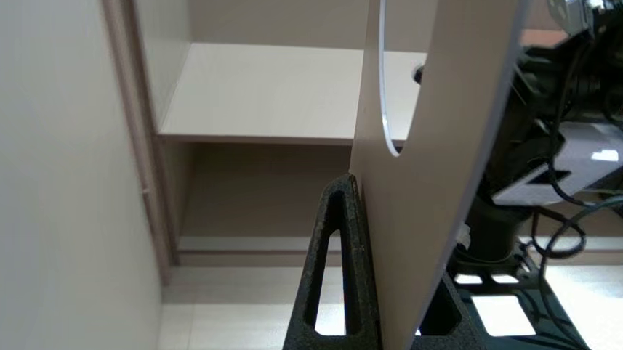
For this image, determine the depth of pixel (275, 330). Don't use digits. One hundred seventeen centimetres.
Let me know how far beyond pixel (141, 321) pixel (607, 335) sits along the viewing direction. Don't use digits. Twenty-five centimetres.
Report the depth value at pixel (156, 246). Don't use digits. One hundred eleven centimetres.
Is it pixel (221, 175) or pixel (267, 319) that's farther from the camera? Pixel (221, 175).
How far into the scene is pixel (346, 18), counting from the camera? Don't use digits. One hundred forty-three centimetres.
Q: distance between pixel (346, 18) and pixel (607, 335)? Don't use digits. One hundred thirteen centimetres.
